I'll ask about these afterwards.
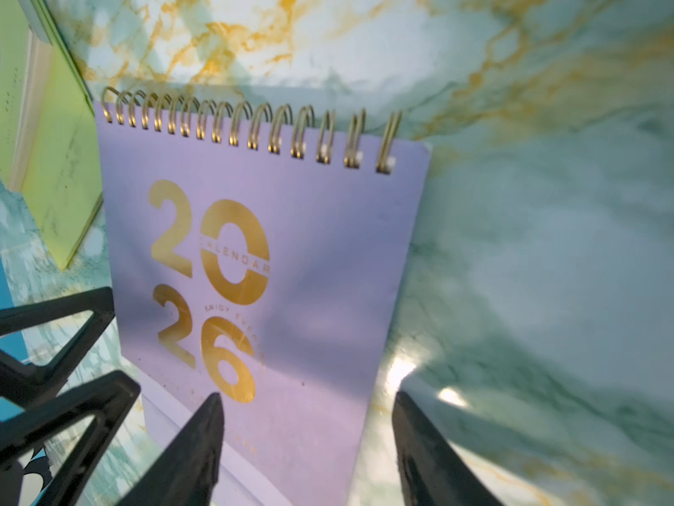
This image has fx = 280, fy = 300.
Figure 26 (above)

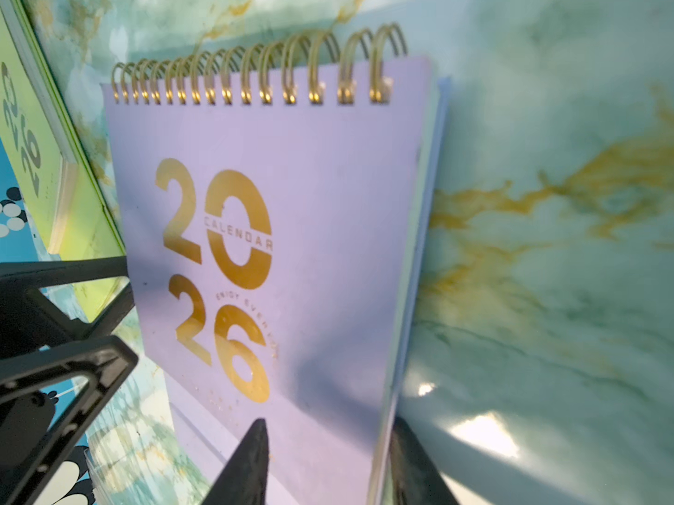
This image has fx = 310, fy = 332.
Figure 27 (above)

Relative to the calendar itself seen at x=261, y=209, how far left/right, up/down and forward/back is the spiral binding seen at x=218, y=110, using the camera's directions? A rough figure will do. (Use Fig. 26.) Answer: Left: 1 cm, up: 3 cm and forward: 0 cm.
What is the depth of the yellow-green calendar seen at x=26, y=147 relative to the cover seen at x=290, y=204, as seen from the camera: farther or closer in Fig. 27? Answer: Farther.
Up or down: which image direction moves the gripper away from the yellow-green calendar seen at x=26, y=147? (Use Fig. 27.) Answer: Down.
